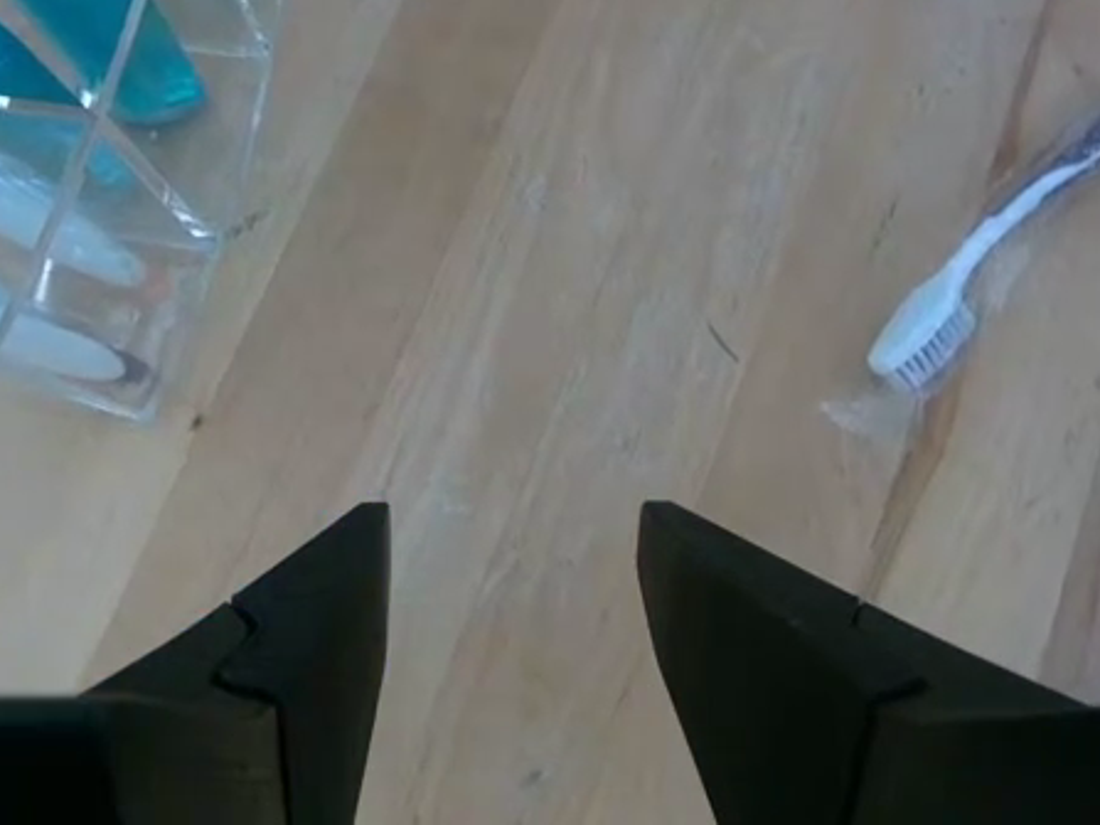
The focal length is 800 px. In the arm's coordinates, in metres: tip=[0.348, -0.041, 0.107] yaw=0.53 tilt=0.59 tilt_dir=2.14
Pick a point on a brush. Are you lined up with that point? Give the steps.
Brush: pixel (931, 328)
Going straight down, the gripper lands at: (488, 559)
Offset right in the image ≈ 0.119 m
Offset up in the image ≈ 0.058 m
Image right, in the arm's axes = (cos(yaw), sin(yaw)) = (cos(0.53), sin(0.53)) = (0.863, 0.506)
Image up, in the arm's axes = (-sin(yaw), cos(yaw)) = (-0.506, 0.863)
Move = offset right × image right + offset up × image up = 0.119 × (0.863, 0.506) + 0.058 × (-0.506, 0.863) = (0.073, 0.110) m
Target = tip + move = (0.348, -0.041) + (0.073, 0.110) = (0.421, 0.069) m
Length of the move = √(0.073² + 0.110²) = 0.132 m
Lined up (within 0.02 m)? 0.132 ≥ 0.02, so no
